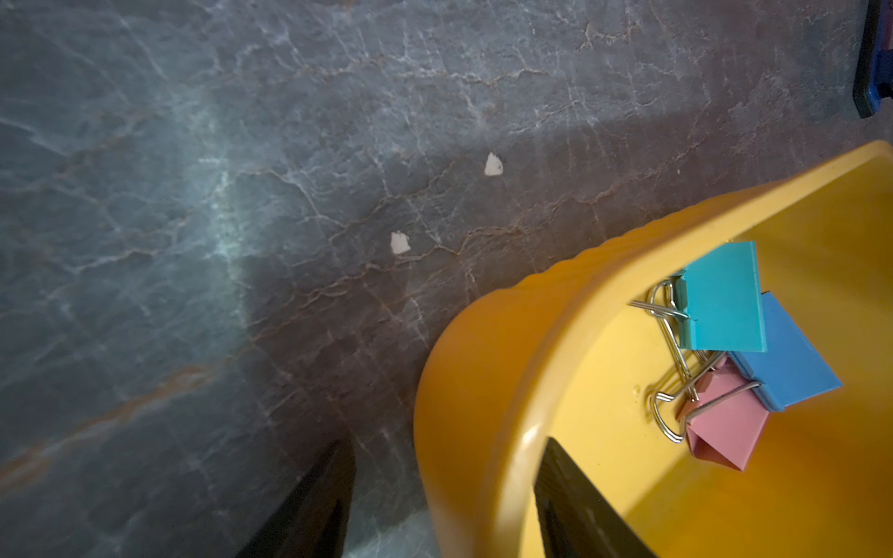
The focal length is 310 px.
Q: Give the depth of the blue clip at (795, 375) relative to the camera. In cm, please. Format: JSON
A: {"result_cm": 16.8}
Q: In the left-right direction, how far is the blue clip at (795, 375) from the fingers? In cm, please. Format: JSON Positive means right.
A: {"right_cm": 18.9}
